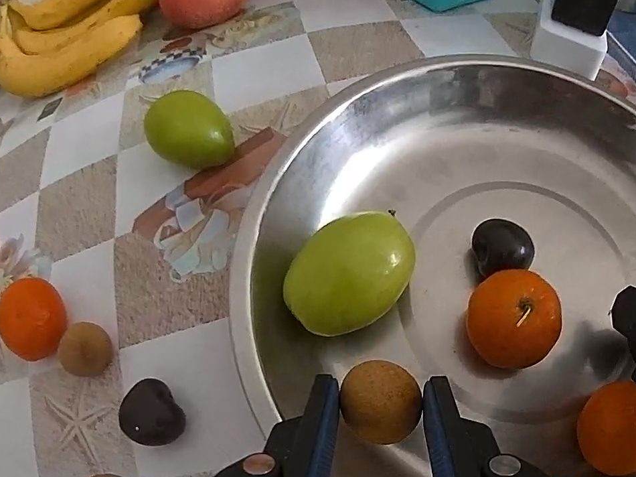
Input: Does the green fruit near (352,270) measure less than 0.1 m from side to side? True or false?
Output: True.
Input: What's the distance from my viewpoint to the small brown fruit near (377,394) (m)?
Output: 0.115
